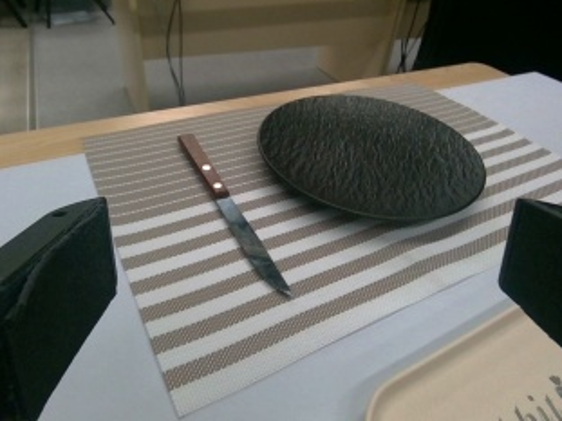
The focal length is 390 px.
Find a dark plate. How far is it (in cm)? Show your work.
Position in the image: (365, 154)
Edges: (264, 121), (478, 192)
Span in the image = sqrt((478 - 264)^2 + (192 - 121)^2) = 225 px
True span: about 20.2 cm
Distance = focal length * true span / span in the image = 390 * 20.2 / 225 = 35.0 cm
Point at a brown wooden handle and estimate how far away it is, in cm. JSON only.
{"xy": [190, 145], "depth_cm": 36.6}
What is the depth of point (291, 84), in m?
2.195
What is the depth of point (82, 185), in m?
0.326
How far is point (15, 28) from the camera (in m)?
2.481
